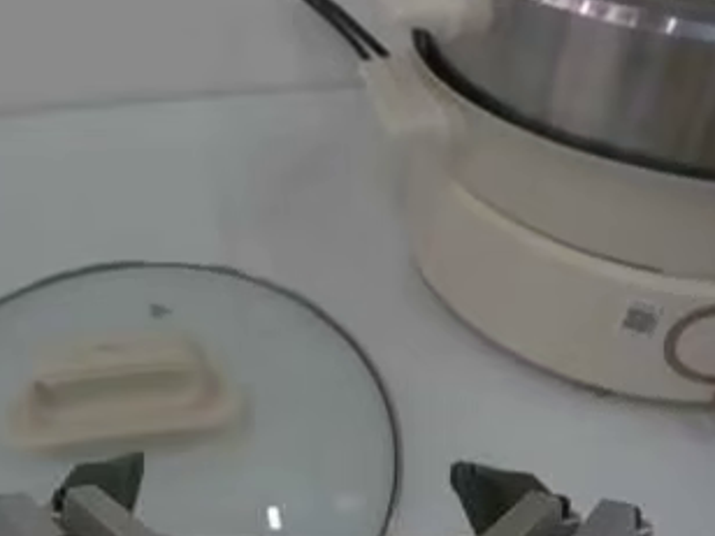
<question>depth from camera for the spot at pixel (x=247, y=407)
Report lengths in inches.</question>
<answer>15.7 in.</answer>
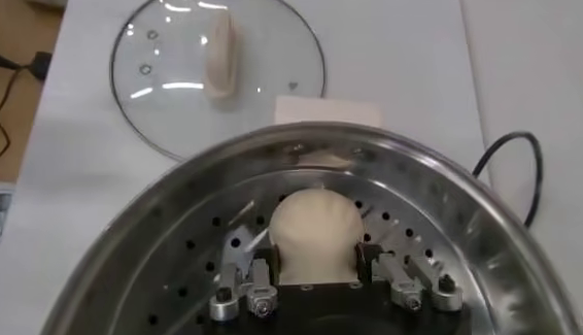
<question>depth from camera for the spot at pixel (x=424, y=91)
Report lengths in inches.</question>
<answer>18.6 in.</answer>
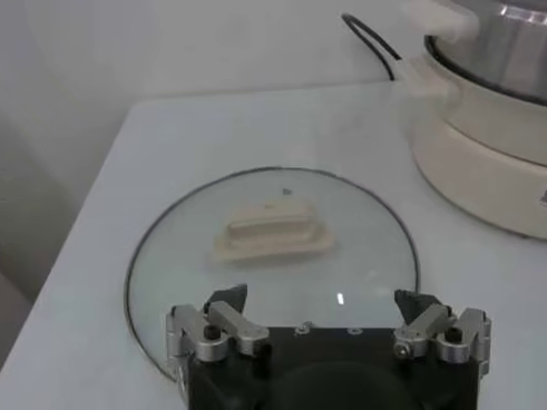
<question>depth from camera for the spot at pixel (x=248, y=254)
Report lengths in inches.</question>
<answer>13.0 in.</answer>
